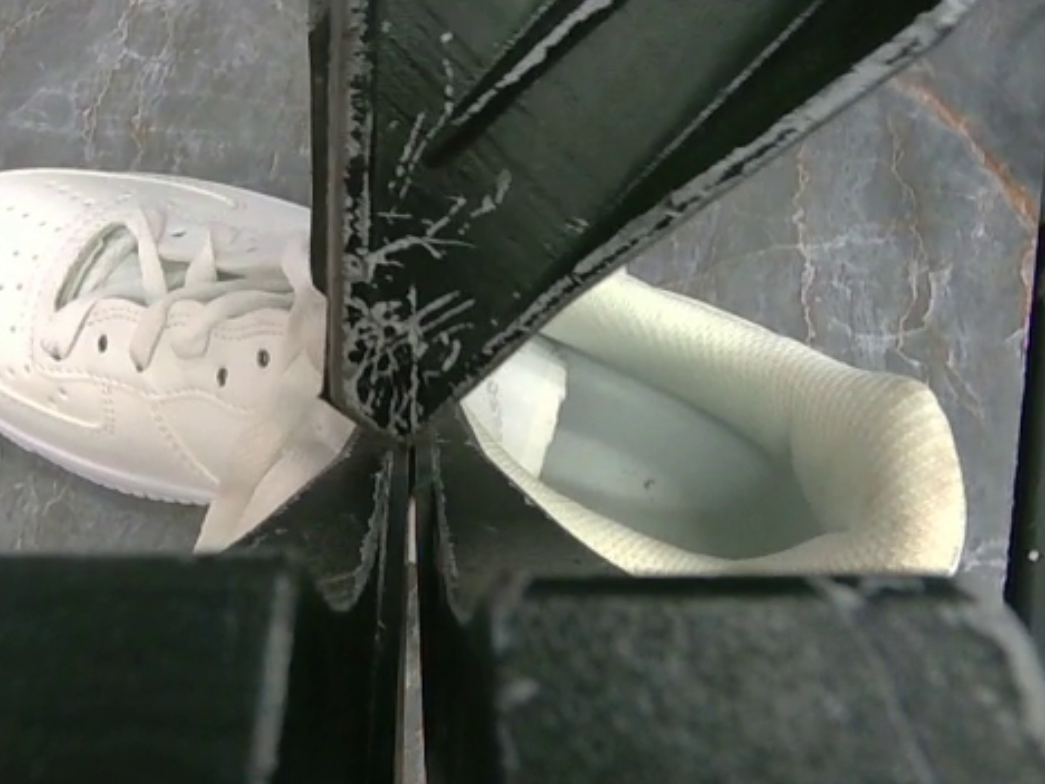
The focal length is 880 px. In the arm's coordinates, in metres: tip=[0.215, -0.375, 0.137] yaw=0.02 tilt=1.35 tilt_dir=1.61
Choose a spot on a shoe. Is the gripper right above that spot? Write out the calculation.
Shoe: pixel (717, 447)
Spot straight below the gripper: (416, 403)
Error right in the picture ≈ 0.071 m
Error up in the picture ≈ 0.016 m (measured in the arm's xy plane; from this camera angle, the point appears below the landing spot)
Picture right, in the arm's axes = (cos(yaw), sin(yaw)) = (cos(0.02), sin(0.02)) = (1.000, 0.020)
Picture up, in the arm's axes = (-sin(yaw), cos(yaw)) = (-0.020, 1.000)
Move = error right · picture right + error up · picture up = 0.071 · (1.000, 0.020) + 0.016 · (-0.020, 1.000) = (0.071, 0.017) m
Goal = tip + move = (0.215, -0.375) + (0.071, 0.017) = (0.286, -0.358) m
Length of the move = √(0.071² + 0.017²) = 0.073 m
Lined up (within 0.02 m)? 0.073 ≥ 0.02, so no
